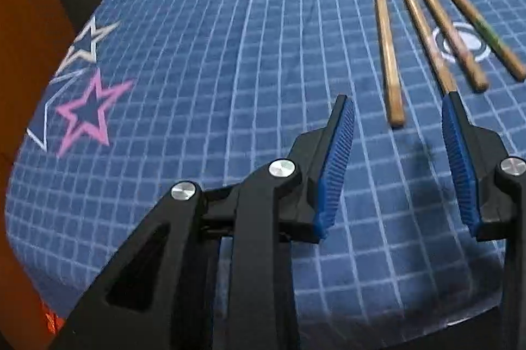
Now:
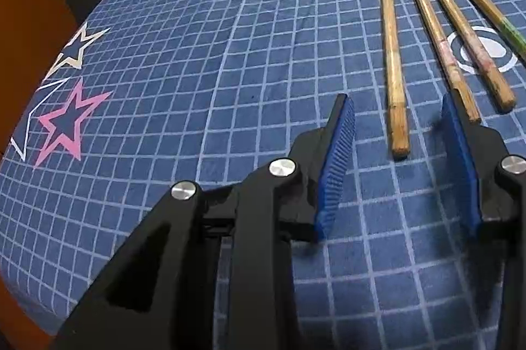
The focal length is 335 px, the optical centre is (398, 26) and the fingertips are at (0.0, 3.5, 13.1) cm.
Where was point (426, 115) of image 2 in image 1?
[416, 95]
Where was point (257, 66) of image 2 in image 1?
[271, 55]
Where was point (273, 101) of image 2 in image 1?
[289, 86]
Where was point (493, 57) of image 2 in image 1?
[470, 49]
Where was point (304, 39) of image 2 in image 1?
[311, 32]
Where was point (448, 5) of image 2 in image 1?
[433, 4]
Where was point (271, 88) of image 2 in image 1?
[286, 75]
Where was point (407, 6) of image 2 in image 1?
[397, 5]
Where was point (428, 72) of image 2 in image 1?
[417, 60]
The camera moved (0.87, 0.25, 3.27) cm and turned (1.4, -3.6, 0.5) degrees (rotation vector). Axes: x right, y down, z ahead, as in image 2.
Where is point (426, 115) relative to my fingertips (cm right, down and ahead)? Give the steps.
Same point in image 1: (416, 95)
Lens distortion: small
Without the rotation = (416, 95) rotated by (-1.4, 3.6, -0.5) degrees = (438, 104)
Shift in x = 438 - 426 = 12 px
Pixels from centre = 438 - 398 = 40 px
Depth = (focal length × move right - pixels from centre × move ahead) / shift = (335 × 0.87 - 40 × 3.27) / 12 = (291.45 - 130.8) / 12 = 160.65 / 12 = 13.4 cm
Right of the camera ≈ 1.1 cm
Down from the camera ≈ 3.7 cm
From the fingertips = (right, down, depth) - fingertips = (1.1, 3.7, 13.4) - (0.0, 3.5, 13.1) = (1.1, 0.2, 0.3) cm
Would the fingertips close on that exact spot? yes
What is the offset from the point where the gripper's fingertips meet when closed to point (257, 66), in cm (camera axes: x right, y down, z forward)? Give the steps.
Same point in image 1: (271, 55)
Lens distortion: small
Without the rotation = (271, 55) rotated by (-1.4, 3.6, -0.5) degrees = (295, 64)
Shift in x = 295 - 257 = 38 px
Pixels from centre = 295 - 398 = -103 px
Depth = (focal length × move right - pixels from centre × move ahead) / shift = (335 × 0.87 - (-103) × 3.27) / 38 = (291.45 - (-336.81)) / 38 = 628.26 / 38 = 16.5 cm
Right of the camera ≈ -7.5 cm
Down from the camera ≈ 2.1 cm
From the fingertips = (right, down, depth) - fingertips = (-7.5, 2.1, 16.5) - (0.0, 3.5, 13.1) = (-7.5, -1.4, 3.4) cm
Would the fingertips close on that exact spot? no
